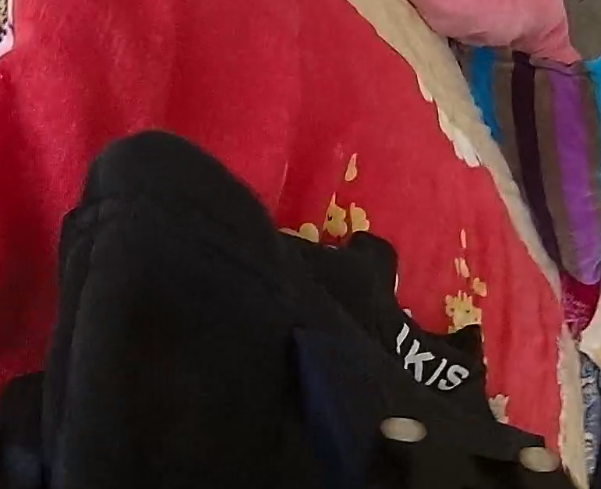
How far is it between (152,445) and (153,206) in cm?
4.8

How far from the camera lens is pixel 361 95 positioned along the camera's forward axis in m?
0.291

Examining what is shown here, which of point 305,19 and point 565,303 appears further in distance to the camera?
point 565,303

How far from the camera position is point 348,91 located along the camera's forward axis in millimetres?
273

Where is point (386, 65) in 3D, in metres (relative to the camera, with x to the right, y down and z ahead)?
(0.072, -0.136, 0.354)

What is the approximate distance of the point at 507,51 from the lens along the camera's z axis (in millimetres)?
740

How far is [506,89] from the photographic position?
0.751m

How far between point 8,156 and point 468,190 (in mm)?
406

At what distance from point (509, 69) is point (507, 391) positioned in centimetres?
56.4

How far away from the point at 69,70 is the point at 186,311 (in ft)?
0.241

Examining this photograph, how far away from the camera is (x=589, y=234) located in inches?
32.21

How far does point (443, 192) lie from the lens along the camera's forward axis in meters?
0.382

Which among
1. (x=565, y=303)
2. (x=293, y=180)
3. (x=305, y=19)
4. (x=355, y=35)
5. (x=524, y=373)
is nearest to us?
(x=293, y=180)

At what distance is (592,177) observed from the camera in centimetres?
71.7

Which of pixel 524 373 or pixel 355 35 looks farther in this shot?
pixel 524 373

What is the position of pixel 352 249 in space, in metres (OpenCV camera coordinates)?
(0.023, 0.002, 0.213)

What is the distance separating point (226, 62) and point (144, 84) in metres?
0.050

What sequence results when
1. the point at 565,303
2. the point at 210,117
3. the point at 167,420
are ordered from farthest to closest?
the point at 565,303 → the point at 210,117 → the point at 167,420

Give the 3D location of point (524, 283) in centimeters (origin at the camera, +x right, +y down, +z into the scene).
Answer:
(29.0, 5.1, 56.5)

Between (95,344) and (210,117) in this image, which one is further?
(210,117)

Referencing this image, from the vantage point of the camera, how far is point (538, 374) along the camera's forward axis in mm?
536

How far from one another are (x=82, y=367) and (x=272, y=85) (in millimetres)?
150

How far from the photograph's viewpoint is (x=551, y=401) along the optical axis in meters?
0.581
